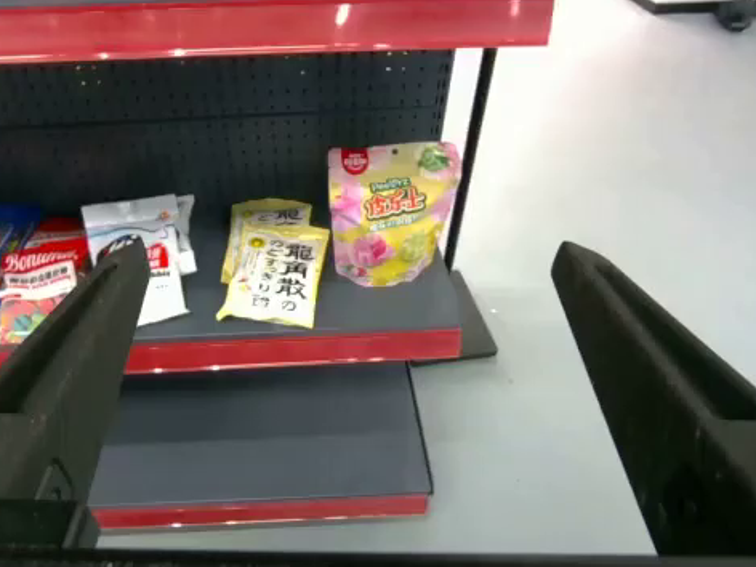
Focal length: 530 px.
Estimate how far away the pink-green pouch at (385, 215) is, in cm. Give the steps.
True size ≈ 16.6 cm
Endpoints: (329, 219), (449, 211)
Apparent size = √((449 − 329)² + (219 − 211)²) = 120 px
Depth = focal length × true size ÷ apparent size = 530 × 16.6 ÷ 120 = 73.3 cm
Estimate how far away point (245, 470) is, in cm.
99.8
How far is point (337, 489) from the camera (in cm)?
97.7
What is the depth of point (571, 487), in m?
1.109
